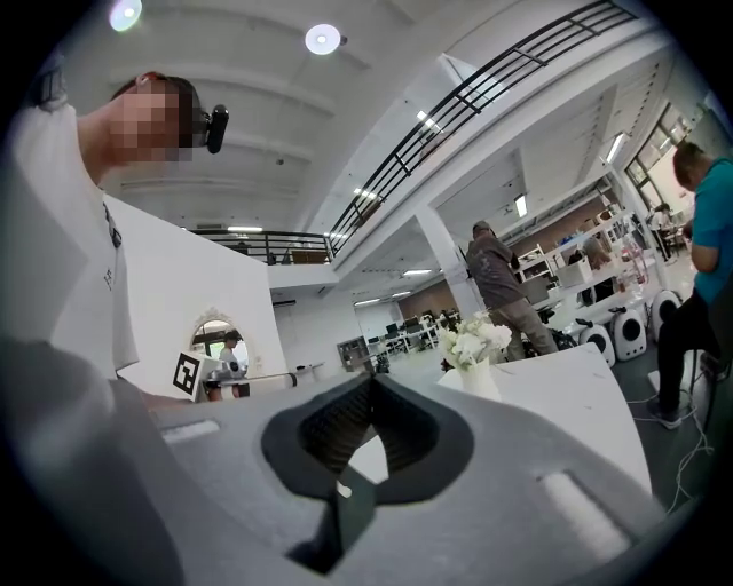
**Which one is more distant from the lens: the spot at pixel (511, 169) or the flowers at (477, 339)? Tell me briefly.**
The spot at pixel (511, 169), by depth.

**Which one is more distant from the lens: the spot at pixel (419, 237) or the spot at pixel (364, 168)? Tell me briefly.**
The spot at pixel (364, 168), by depth.

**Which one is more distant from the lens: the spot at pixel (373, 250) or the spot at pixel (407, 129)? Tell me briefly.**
The spot at pixel (407, 129), by depth.

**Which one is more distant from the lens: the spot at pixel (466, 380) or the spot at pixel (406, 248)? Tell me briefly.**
The spot at pixel (406, 248), by depth.

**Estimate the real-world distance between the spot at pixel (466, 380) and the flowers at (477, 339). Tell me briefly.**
0.10 m

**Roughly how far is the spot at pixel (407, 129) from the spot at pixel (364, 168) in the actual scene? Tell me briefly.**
Straight line: 1.75 m.

